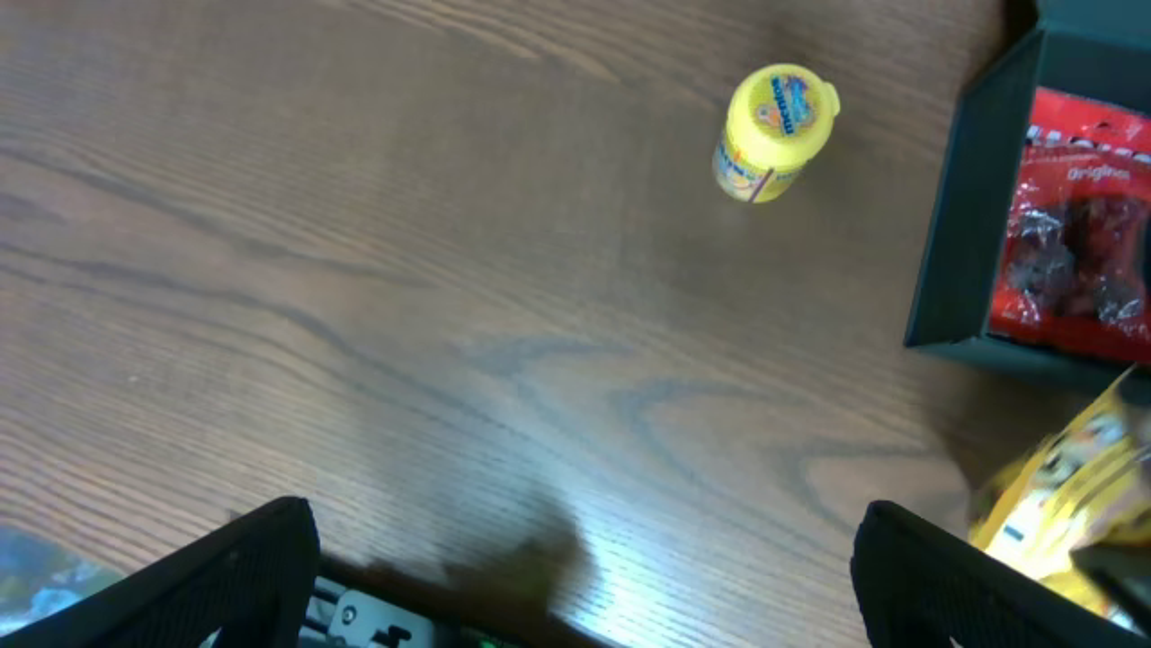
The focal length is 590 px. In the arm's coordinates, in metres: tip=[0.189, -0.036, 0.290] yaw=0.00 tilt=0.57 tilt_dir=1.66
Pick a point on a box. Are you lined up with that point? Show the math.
Box: pixel (1081, 56)
Spot straight below the gripper: (603, 424)
Gap right in the image ≈ 0.270 m
Gap up in the image ≈ 0.210 m
Image right, in the arm's axes = (cos(yaw), sin(yaw)) = (cos(0.00), sin(0.00)) = (1.000, 0.000)
Image up, in the arm's axes = (-sin(yaw), cos(yaw)) = (0.000, 1.000)
Move = gap right × image right + gap up × image up = 0.270 × (1.000, 0.000) + 0.210 × (0.000, 1.000) = (0.270, 0.210) m
Goal = tip + move = (0.189, -0.036) + (0.270, 0.210) = (0.459, 0.174) m
Distance to move = √(0.270² + 0.210²) = 0.342 m
Lined up (within 0.02 m)? 0.342 ≥ 0.02, so no
